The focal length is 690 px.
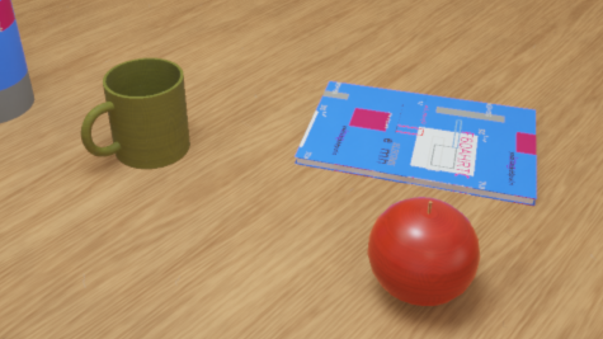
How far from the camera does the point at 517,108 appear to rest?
0.763 meters

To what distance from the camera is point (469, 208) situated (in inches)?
25.34

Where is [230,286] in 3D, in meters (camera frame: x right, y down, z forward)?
(-0.058, 0.095, 0.561)

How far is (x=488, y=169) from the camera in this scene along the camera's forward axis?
676 mm

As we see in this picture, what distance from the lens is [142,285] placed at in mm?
559

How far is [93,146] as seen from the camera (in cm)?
64.7

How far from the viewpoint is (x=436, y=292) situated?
51.2 cm

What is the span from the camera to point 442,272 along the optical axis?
50.4 cm

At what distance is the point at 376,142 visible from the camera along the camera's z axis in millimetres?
708

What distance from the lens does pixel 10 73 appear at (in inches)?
28.40
